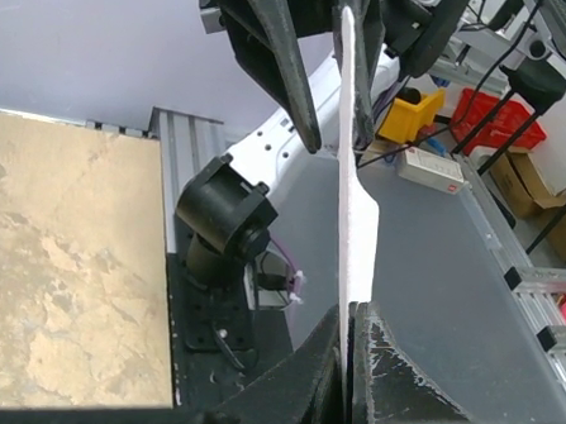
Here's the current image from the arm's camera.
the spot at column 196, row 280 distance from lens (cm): 60.4
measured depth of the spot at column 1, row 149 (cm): 67.7
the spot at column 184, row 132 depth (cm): 80.9
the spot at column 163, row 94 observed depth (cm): 80.7
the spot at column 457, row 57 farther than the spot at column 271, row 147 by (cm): 28.4
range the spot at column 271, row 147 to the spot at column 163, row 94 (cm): 32.4
